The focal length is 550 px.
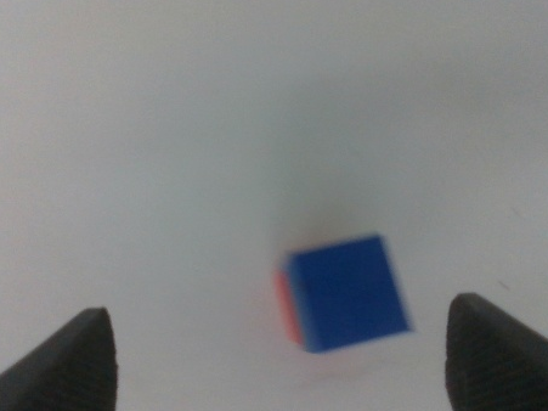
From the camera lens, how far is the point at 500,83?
0.462 meters

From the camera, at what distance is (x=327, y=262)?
0.264 metres

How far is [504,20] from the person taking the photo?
47.5 centimetres

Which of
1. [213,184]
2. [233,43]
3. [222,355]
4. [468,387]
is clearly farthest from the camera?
[233,43]

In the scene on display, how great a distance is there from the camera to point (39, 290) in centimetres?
39.2

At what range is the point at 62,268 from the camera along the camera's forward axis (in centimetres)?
39.6

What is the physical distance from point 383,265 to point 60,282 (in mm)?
241

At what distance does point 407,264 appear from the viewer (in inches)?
16.46

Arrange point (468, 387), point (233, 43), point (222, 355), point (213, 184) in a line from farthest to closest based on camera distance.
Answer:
point (233, 43)
point (213, 184)
point (222, 355)
point (468, 387)

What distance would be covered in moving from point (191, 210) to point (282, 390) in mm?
146

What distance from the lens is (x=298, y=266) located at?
26.1 centimetres

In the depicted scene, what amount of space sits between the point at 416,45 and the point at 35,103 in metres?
0.309

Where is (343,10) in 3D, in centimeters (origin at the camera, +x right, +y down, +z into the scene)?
(5.8, -16.4, 46.3)

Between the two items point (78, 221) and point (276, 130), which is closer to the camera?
point (78, 221)

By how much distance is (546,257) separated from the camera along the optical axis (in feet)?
1.406

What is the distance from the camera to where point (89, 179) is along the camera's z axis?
41.3 centimetres

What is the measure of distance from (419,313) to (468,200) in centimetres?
9.8

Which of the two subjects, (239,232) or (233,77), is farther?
(233,77)

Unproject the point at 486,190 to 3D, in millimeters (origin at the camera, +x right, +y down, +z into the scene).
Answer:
(168, -12, 438)

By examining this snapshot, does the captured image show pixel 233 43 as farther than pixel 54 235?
Yes

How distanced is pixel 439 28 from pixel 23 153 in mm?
350

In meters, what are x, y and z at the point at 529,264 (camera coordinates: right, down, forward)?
(0.196, 0.045, 0.426)

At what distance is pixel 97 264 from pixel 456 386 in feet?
1.073
